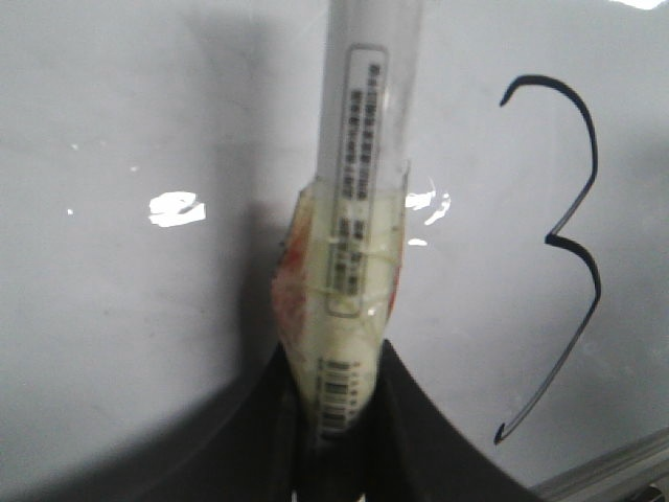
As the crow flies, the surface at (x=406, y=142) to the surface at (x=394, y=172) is 47 mm.
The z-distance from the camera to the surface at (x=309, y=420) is 93 mm.
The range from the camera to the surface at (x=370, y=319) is 89 mm.
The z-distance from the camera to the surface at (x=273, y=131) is 116 mm.
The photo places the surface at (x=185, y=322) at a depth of 113 mm.
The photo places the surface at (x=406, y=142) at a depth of 131 mm.
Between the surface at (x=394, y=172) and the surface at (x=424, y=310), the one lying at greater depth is the surface at (x=424, y=310).
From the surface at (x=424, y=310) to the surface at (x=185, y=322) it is 67 mm.
